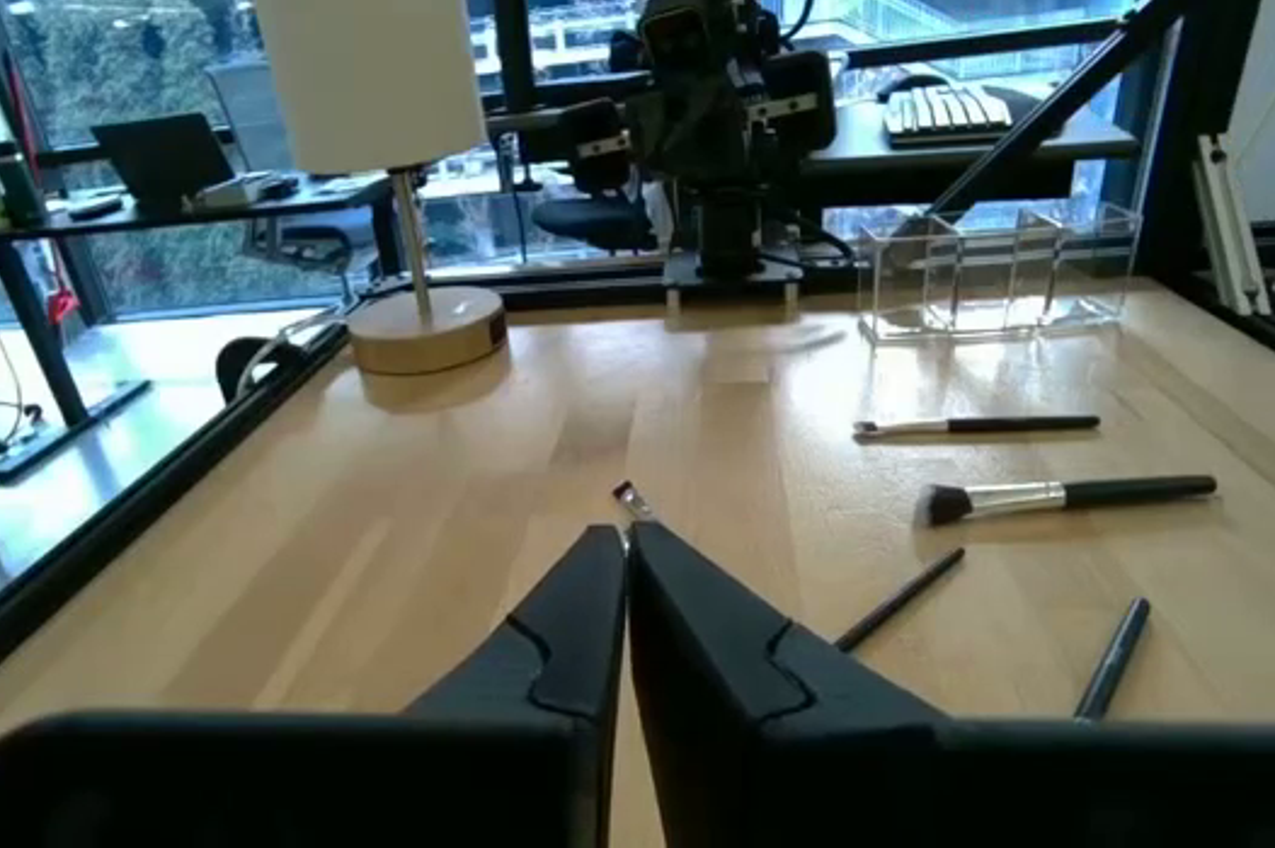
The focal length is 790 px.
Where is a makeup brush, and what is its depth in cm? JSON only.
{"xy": [948, 505], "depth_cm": 39.0}
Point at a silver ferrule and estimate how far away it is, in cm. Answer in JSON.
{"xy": [997, 497], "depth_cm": 39.6}
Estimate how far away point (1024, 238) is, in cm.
58.7
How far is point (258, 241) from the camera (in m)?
3.444
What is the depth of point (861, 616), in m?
0.341
